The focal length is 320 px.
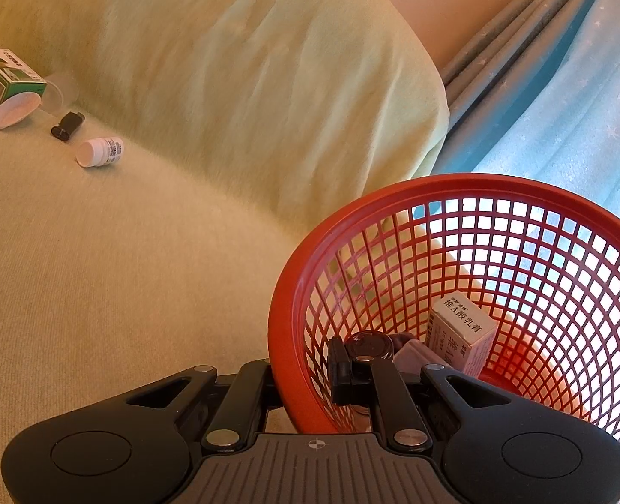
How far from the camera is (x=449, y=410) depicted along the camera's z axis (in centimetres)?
6.4

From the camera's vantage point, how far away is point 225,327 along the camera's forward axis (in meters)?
0.303

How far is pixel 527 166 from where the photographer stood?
0.641 metres

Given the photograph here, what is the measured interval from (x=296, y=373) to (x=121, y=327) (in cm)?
18.7

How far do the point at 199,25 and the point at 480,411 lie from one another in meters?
0.562

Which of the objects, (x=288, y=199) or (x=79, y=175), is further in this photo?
(x=288, y=199)

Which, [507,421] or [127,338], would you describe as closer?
[507,421]

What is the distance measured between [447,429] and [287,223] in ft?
1.919

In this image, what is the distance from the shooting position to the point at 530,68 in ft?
1.924

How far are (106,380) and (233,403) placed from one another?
159mm

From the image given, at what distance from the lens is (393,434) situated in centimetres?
5.8

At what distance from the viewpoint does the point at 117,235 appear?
0.290 m

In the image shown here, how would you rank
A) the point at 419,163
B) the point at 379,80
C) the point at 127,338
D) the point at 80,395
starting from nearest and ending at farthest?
the point at 80,395, the point at 127,338, the point at 379,80, the point at 419,163

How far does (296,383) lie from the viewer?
90 millimetres

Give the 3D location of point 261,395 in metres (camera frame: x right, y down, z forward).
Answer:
(-0.013, 0.038, 0.079)

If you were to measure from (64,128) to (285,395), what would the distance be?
1.515 ft

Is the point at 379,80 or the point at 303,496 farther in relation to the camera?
the point at 379,80

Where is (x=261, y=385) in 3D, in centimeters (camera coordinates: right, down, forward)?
(-1.4, 3.7, 8.2)

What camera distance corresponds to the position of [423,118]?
603mm

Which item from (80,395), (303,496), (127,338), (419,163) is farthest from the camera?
(419,163)

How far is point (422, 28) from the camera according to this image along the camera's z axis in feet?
2.003

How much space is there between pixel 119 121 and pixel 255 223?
1.008 ft

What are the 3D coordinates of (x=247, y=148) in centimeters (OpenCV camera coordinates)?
(-10.8, -18.1, 53.2)
